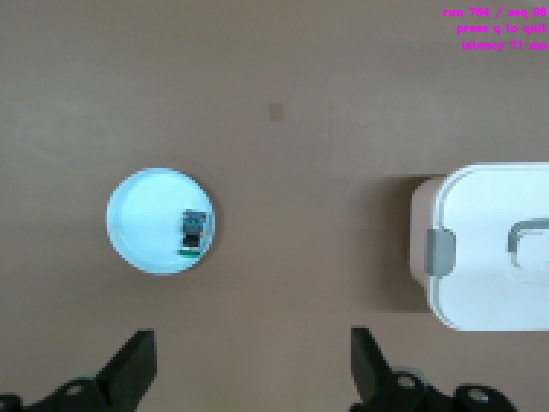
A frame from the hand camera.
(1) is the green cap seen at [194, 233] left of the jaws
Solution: yes
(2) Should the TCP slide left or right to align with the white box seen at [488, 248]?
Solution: right
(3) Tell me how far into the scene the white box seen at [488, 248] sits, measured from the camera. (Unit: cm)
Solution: 44.4
